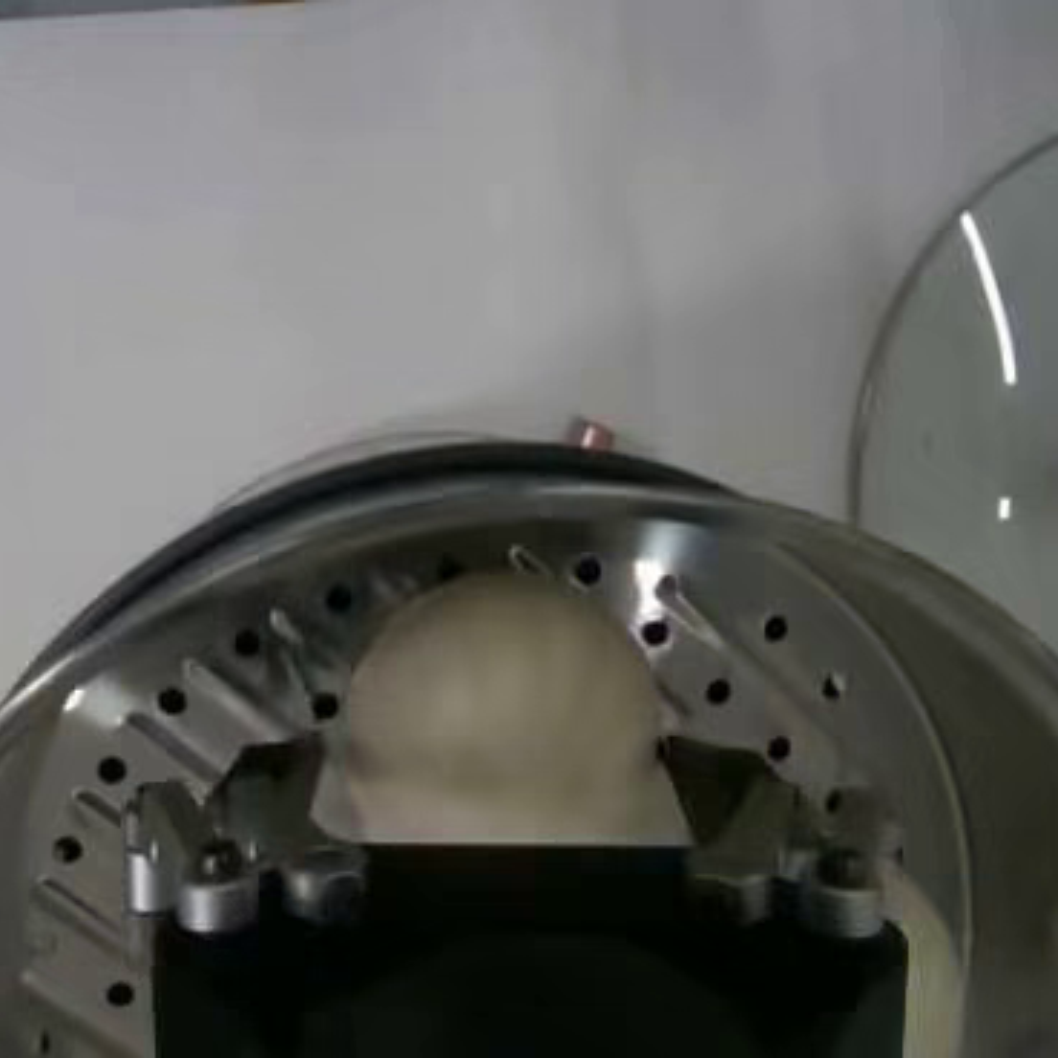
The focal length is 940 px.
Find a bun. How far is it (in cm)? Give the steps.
Location: (501, 705)
Edge pixels: (343, 707), (668, 707)
Size in pixels = 668 − 343 = 325 px
True size ≈ 8.2 cm
Distance = focal length × true size ÷ size in pixels = 940 × 8.2 ÷ 325 = 23.7 cm
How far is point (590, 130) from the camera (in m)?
0.36
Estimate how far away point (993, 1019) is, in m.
0.26
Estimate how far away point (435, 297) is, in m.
0.37
